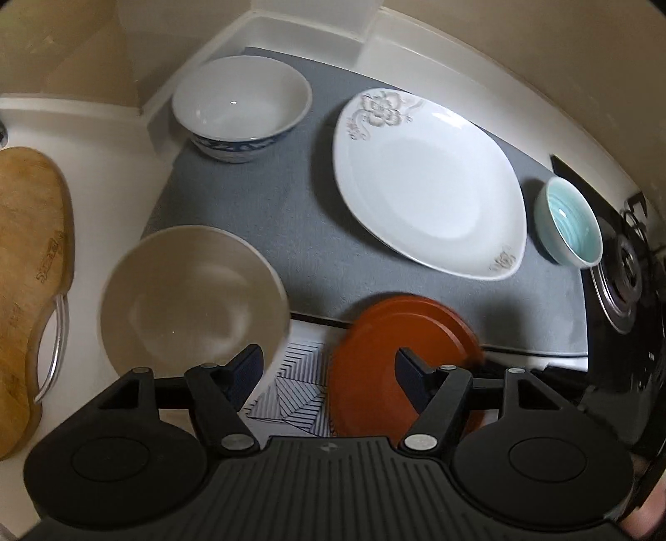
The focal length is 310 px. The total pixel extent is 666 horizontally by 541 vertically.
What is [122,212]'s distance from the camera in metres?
0.220

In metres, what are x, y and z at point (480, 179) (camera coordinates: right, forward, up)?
(0.169, 0.310, 0.114)

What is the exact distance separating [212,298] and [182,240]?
48 millimetres

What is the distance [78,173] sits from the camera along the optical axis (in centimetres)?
21.8

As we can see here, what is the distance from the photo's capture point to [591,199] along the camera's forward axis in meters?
0.406

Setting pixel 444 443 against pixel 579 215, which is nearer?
pixel 444 443

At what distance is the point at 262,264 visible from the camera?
0.194 m

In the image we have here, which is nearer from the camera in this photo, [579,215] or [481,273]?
[481,273]

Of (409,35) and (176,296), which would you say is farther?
(409,35)

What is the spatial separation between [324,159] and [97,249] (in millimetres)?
219

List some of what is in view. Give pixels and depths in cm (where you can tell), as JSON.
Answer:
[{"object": "stove burner", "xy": [624, 275]}, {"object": "brown plate", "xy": [398, 342]}, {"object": "wooden cutting board", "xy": [29, 266]}, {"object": "teal bowl", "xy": [570, 225], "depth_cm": 33.4}, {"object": "beige bowl", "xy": [191, 296], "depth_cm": 20.5}]

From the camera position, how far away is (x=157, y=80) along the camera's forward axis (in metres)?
0.196

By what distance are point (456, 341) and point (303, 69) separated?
333 millimetres

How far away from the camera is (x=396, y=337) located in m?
0.235

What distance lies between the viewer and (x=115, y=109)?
187mm

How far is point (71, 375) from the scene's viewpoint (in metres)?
0.175

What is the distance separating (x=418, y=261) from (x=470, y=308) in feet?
0.272

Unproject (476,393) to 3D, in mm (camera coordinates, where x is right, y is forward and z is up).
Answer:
(45, 85, -35)
